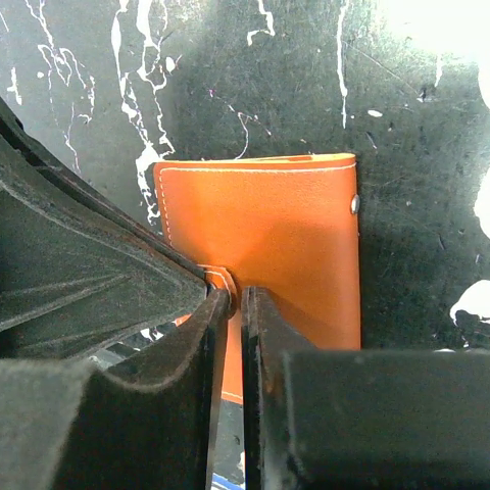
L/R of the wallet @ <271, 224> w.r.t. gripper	right
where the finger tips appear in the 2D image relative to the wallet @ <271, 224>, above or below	below
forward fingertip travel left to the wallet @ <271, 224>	1.3 cm
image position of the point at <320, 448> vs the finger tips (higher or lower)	lower
